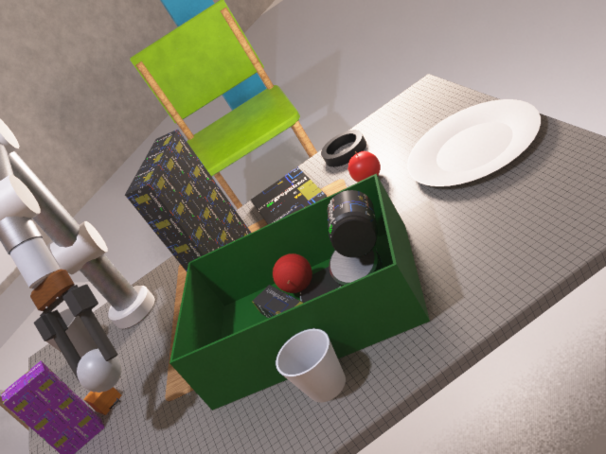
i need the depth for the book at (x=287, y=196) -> 1.53 m
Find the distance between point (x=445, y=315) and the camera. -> 1.04 m
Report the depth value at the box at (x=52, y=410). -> 1.20 m
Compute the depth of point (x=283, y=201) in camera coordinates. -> 1.52 m
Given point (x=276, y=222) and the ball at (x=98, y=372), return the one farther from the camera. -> point (x=276, y=222)
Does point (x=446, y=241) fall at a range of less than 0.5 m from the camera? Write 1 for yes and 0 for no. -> 0
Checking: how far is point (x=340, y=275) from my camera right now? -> 1.17 m
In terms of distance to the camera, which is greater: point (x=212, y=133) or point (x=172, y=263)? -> point (x=212, y=133)
